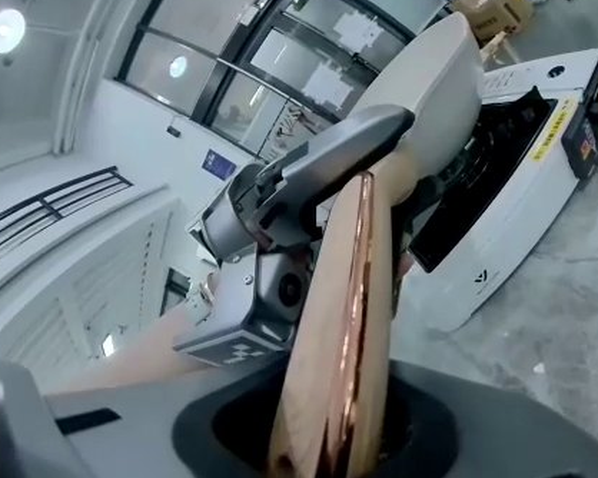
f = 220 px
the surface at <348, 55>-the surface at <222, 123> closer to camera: surface at <348, 55>
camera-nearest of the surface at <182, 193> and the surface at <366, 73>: surface at <366, 73>
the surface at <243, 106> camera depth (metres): 2.60
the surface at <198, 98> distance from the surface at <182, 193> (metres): 1.33
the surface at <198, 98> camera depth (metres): 2.56
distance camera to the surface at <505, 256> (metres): 0.14
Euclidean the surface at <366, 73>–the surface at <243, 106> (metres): 1.61
